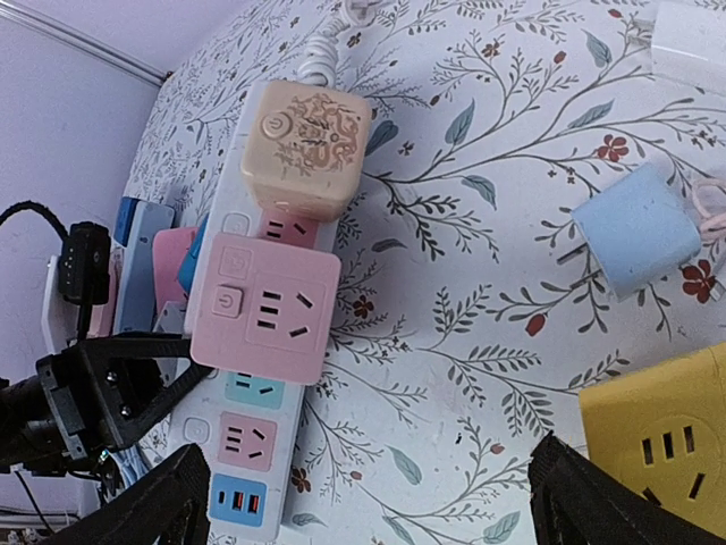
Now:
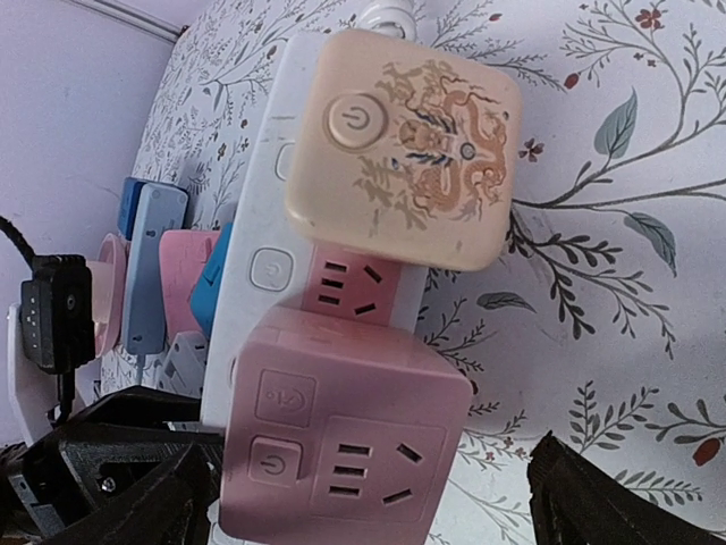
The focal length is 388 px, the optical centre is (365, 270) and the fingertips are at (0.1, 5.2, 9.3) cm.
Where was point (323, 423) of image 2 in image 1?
[255, 277]
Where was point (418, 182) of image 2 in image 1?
[306, 153]
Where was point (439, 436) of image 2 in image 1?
[321, 291]
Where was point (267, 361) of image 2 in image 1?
[226, 242]
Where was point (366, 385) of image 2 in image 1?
[276, 253]
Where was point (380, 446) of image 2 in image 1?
[287, 294]
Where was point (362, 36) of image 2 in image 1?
[280, 84]
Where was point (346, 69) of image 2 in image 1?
[273, 100]
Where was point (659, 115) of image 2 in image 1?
[488, 112]
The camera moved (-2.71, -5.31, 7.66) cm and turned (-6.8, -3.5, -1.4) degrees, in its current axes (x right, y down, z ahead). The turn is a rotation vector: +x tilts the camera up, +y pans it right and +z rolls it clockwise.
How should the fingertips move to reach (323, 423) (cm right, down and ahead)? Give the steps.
In image 1: (255, 277)
Lens distortion: small
With the camera's turn undone = (255, 277) rotated by (6.8, 3.5, 1.4) degrees = (280, 229)
Disparity in y = 229 - 423 = -194 px
Pixels from centre = 229 - 270 = -41 px
Depth = (focal length · move down - pixels from centre · move ahead) / disparity = (388 · (-5.31) - (-41) · 7.66) / (-194) = (-2060.28 - (-314.06)) / (-194) = -1746.22 / (-194) = 9.0 cm
Right of the camera ≈ -1.0 cm
Down from the camera ≈ 3.8 cm
Offset = (right, down, depth) - fingertips = (-1.0, 3.8, 9.0) - (0.1, 5.2, 9.3) = (-1.1, -1.4, -0.3) cm
Between the fingers? maybe
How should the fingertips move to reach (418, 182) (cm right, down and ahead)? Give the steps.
In image 1: (306, 153)
Lens distortion: small
With the camera's turn undone = (306, 153) rotated by (6.8, 3.5, 1.4) degrees = (332, 101)
Disparity in x = 332 - 418 = -86 px
Pixels from centre = 332 - 365 = -33 px
Depth = (focal length · move right - pixels from centre · move ahead) / disparity = (388 · (-2.71) - (-33) · 7.66) / (-86) = (-1051.48 - (-252.78)) / (-86) = -798.7 / (-86) = 9.3 cm
Right of the camera = (x - centre x) · depth / focal length = (418 - 365) · 9.3 / 388 = 1.3 cm
Down from the camera = (y - centre y) · depth / focal length = (182 - 270) · 9.3 / 388 = -2.1 cm
Offset = (right, down, depth) - fingertips = (1.3, -2.1, 9.3) - (0.1, 5.2, 9.3) = (1.2, -7.3, 0.0) cm
Between the fingers? no
